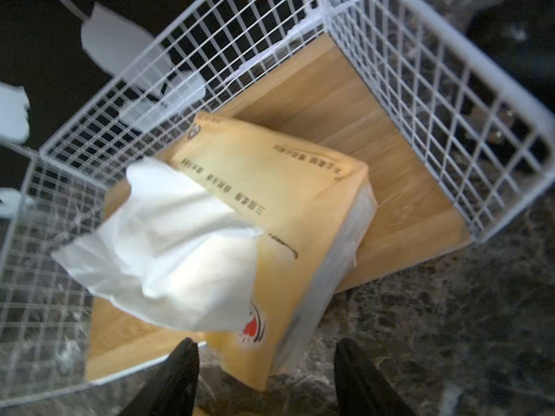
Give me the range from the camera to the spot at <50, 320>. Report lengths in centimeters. I'd estimate 25.6 centimeters.
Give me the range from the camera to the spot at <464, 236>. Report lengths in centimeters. Looks like 11.8 centimeters.
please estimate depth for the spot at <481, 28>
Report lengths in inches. Depth: 3.9 inches.
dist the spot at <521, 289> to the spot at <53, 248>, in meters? I'd say 0.474 meters.
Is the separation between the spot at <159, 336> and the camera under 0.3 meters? Yes.
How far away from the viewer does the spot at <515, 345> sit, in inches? That's 4.2 inches.
